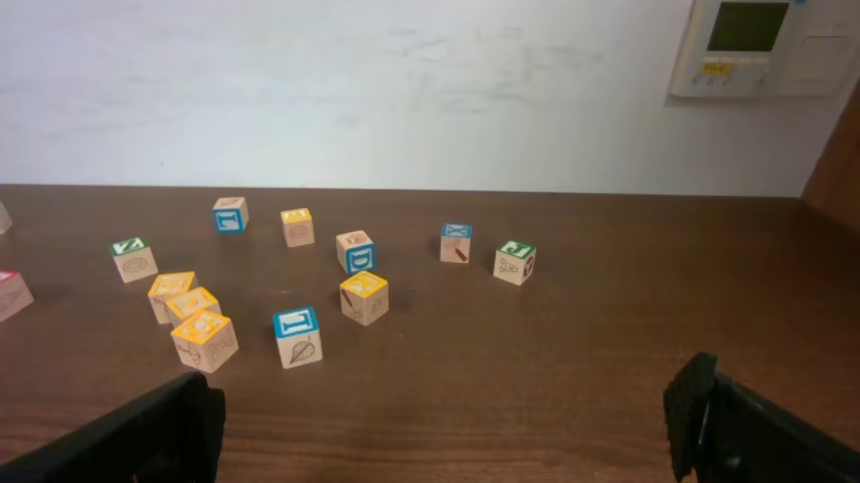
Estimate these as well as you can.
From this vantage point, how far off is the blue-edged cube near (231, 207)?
49.9cm
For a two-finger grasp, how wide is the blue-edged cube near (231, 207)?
3.6cm
